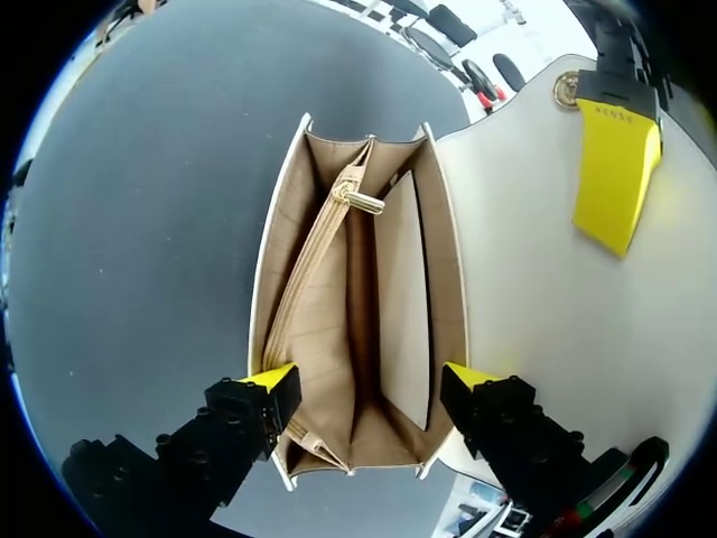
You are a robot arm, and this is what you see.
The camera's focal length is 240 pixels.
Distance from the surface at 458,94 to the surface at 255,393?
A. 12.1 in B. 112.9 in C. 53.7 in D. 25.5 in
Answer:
D. 25.5 in
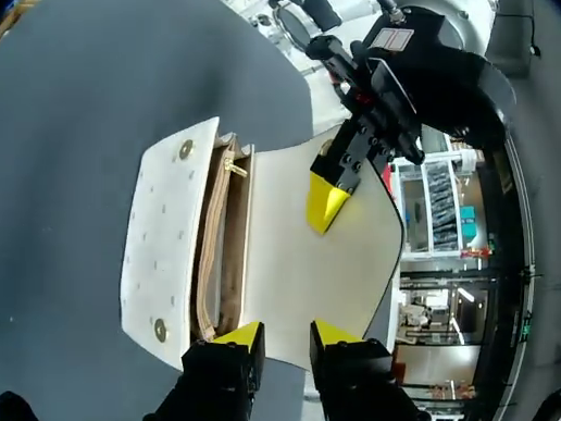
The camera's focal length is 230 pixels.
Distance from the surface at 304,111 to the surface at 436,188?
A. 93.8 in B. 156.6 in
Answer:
A. 93.8 in
